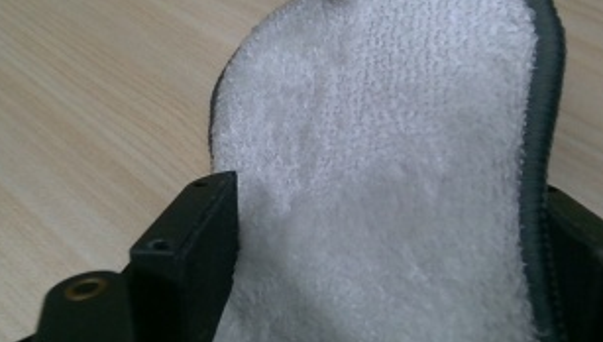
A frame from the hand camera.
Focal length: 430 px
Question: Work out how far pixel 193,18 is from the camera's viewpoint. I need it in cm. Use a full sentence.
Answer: Measured from the camera, pixel 193,18 is 15.6 centimeters away.

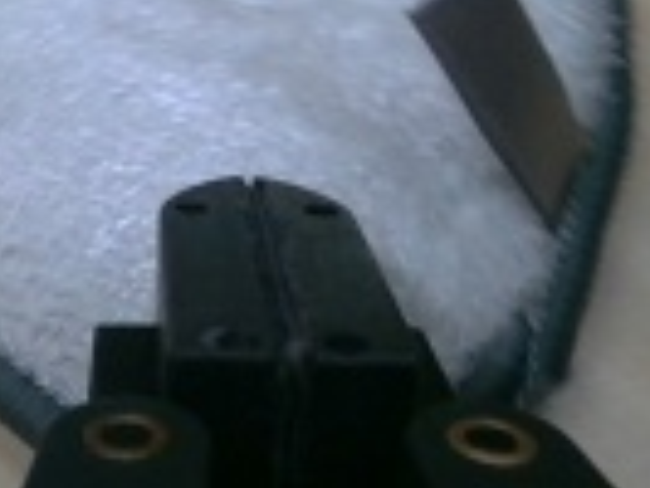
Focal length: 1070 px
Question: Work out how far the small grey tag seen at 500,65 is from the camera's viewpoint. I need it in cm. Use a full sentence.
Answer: Measured from the camera, the small grey tag seen at 500,65 is 11.8 centimeters away.

